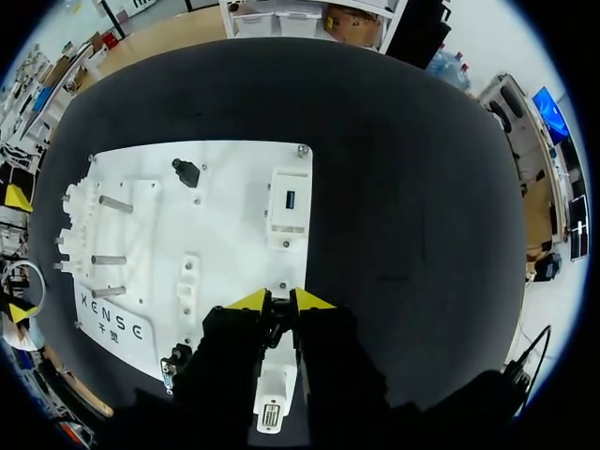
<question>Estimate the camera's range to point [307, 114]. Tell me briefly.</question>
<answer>The distance between the lens and point [307, 114] is 7.0 inches.</answer>
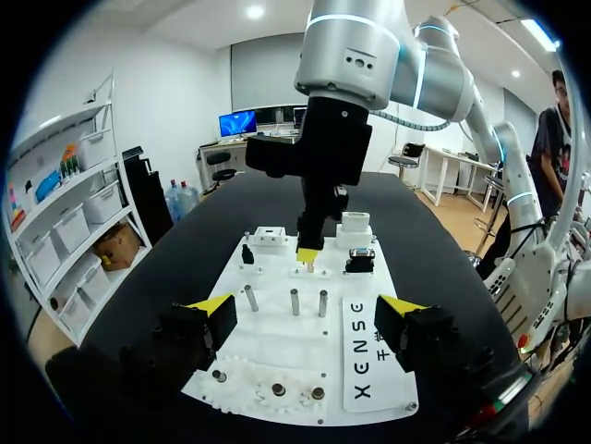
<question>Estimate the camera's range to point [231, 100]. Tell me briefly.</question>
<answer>The distance between the lens and point [231, 100] is 109.7 inches.</answer>
